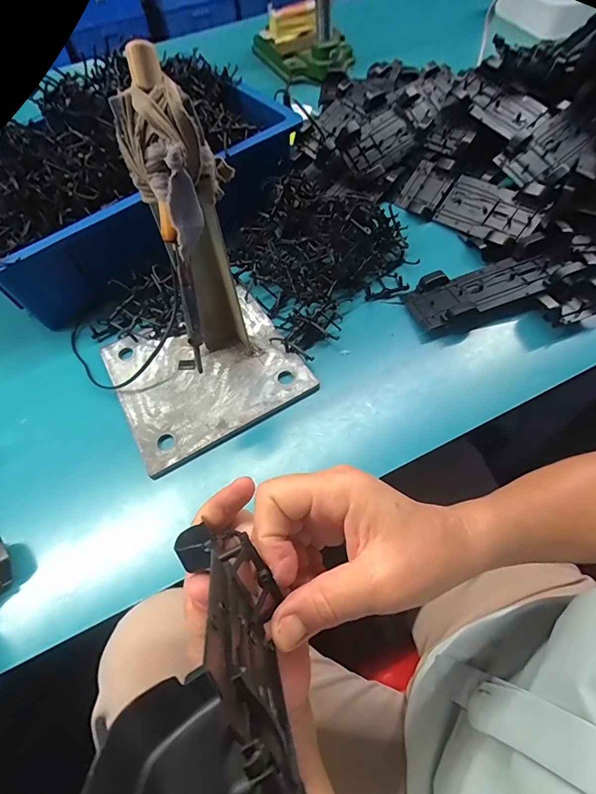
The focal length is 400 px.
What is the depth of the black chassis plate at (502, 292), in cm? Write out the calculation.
Opposite edges: (413, 319), (581, 262)
True span ~ 20.9 cm
Apparent span = sqrt((581 - 413)**2 + (319 - 262)**2) = 177 px
Distance = focal length * true span / apparent span = 400 * 20.9 / 177 = 47.2 cm
